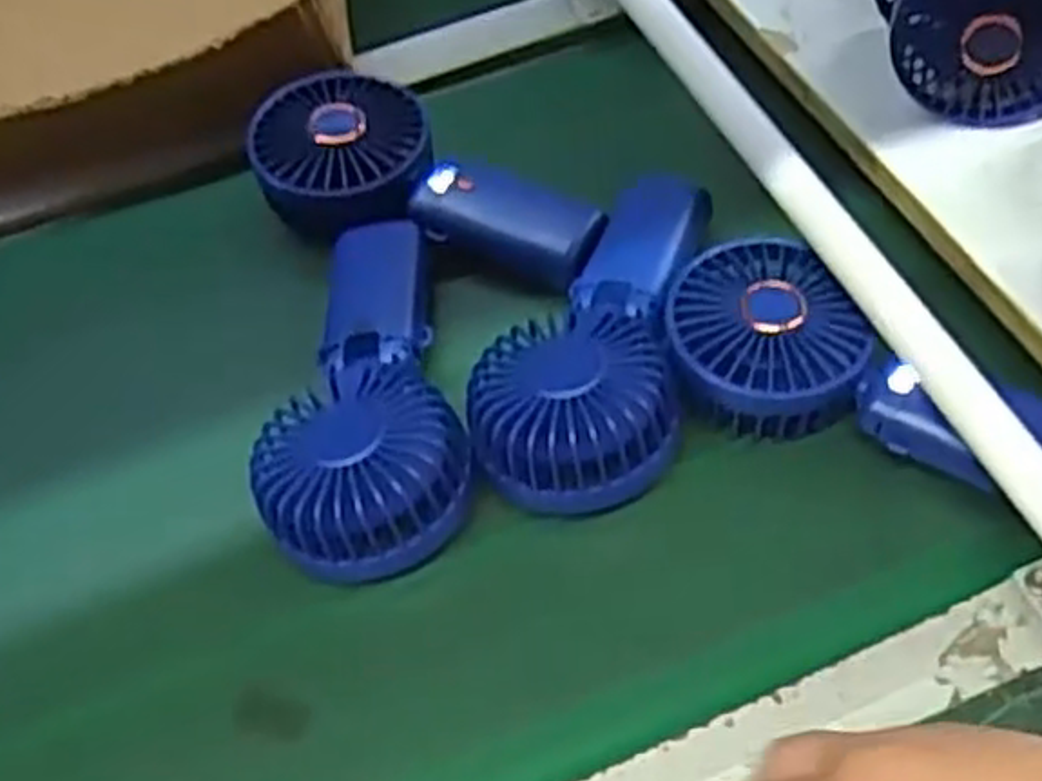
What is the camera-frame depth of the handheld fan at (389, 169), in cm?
58.1
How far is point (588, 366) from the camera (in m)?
0.50
